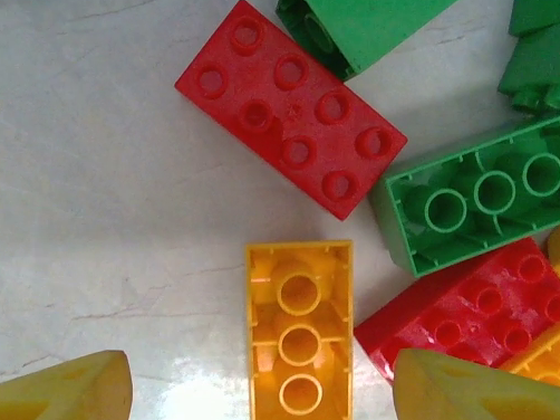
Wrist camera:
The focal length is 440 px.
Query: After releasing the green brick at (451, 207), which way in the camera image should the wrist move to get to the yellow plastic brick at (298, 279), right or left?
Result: left
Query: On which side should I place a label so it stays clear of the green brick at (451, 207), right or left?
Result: left
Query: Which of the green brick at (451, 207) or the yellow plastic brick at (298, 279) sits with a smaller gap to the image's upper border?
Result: the green brick
